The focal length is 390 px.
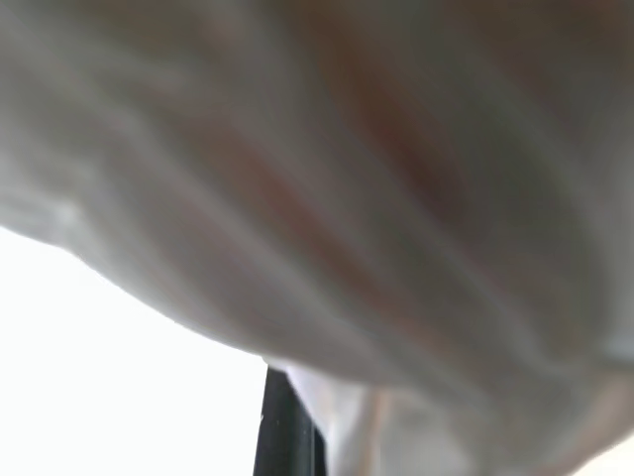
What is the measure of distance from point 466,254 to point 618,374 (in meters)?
0.041

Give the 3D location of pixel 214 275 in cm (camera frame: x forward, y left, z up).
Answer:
(7.4, 1.9, -0.7)

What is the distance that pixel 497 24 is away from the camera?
0.056 meters

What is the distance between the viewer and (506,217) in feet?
0.218

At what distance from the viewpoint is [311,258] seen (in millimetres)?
70

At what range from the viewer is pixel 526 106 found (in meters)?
0.060

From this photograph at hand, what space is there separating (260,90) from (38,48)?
0.133 ft

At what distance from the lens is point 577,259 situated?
6.8 cm

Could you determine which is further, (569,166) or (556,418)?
(556,418)

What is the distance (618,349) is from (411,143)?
0.057 metres

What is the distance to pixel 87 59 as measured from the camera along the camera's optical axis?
65 mm

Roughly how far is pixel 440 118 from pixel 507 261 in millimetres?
28

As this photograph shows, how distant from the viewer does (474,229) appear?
6.7 centimetres

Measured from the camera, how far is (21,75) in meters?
0.070

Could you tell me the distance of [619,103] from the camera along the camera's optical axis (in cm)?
5.7

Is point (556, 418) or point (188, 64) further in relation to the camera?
point (556, 418)

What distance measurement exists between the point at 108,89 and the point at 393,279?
0.060m

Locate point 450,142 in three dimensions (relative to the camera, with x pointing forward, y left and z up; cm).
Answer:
(6.2, -2.2, 1.5)

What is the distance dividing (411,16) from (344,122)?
0.058 feet

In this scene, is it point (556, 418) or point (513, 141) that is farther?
point (556, 418)

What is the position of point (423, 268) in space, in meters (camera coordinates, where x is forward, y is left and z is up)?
(0.070, -0.020, -0.005)
